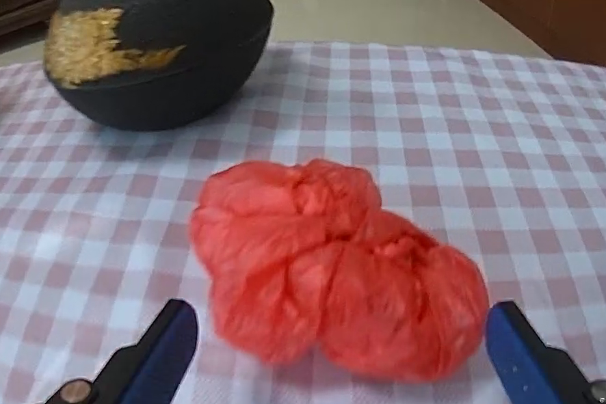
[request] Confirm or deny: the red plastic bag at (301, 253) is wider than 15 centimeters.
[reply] no
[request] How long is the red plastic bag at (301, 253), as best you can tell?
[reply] 9.8 centimeters
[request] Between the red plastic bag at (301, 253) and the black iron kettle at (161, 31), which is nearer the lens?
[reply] the red plastic bag
